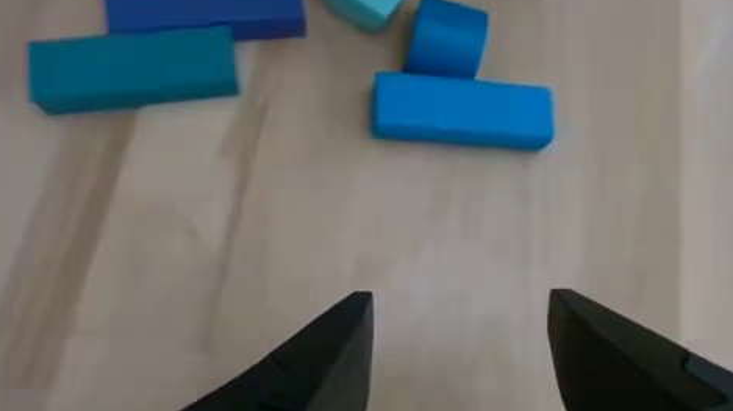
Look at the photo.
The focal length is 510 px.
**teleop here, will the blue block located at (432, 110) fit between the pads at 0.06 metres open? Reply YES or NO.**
YES.

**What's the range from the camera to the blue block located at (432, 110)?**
That's 205 millimetres.

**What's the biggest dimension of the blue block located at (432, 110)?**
I'd say 75 millimetres.

